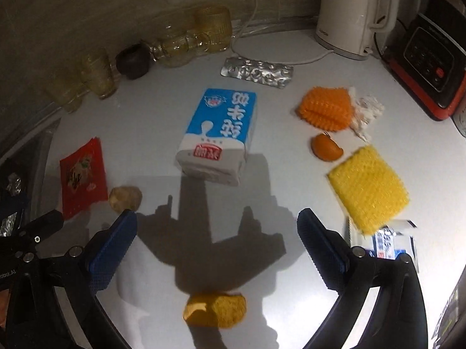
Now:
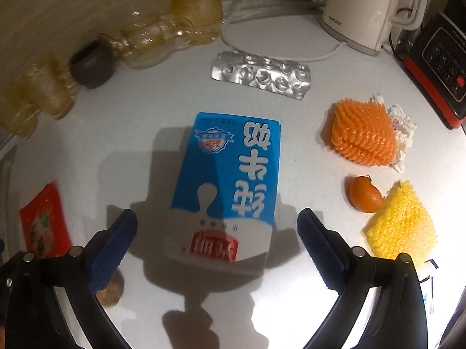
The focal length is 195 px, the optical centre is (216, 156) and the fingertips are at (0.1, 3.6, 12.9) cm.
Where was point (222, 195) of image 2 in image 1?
[216, 126]
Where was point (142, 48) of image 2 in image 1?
[172, 53]
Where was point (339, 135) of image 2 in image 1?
[303, 106]
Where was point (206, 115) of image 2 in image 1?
[212, 90]
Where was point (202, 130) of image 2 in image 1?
[208, 96]
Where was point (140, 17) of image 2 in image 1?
[172, 30]
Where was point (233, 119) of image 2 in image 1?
[227, 91]
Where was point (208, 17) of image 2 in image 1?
[221, 32]
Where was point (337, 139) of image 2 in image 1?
[302, 109]
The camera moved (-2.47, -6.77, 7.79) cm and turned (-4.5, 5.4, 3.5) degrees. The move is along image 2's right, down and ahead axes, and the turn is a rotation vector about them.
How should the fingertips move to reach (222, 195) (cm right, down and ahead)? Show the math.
Match in image 1: (216, 126)
Lens distortion: small
Corrected for the turn = (216, 126) rotated by (4.5, -5.4, -3.5) degrees = (195, 111)
Shift in y = 111 − 195 = -84 px
Pixels from centre = 111 − 156 = -45 px
Depth = (focal length × move down − pixels from centre × move ahead) / shift = (195 × (-6.77) − (-45) × 7.79) / (-84) = (-1320.15 − (-350.55)) / (-84) = -969.6 / (-84) = 11.5 cm
Right of the camera = (x − centre x) × depth / focal length = (222 − 216) × 11.5 / 195 = 0.4 cm
Down from the camera = (y − centre y) × depth / focal length = (195 − 156) × 11.5 / 195 = 2.3 cm
From the fingertips = (right, down, depth) − fingertips = (0.4, 2.3, 11.5) − (0.1, 3.6, 12.9) = (0.3, -1.3, -1.4) cm
Is that point where the fingertips would close? maybe
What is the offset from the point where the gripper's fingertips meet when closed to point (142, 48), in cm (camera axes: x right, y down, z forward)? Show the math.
Match in image 1: (172, 53)
Lens distortion: too large to triangulate
Depth by eye ≈ 21.9 cm
Right of the camera ≈ -9.9 cm
Down from the camera ≈ -14.6 cm
From the fingertips = (right, down, depth) − fingertips = (-9.9, -14.6, 21.9) − (0.1, 3.6, 12.9) = (-10.0, -18.2, 9.0) cm
Is that point where the fingertips would close? no
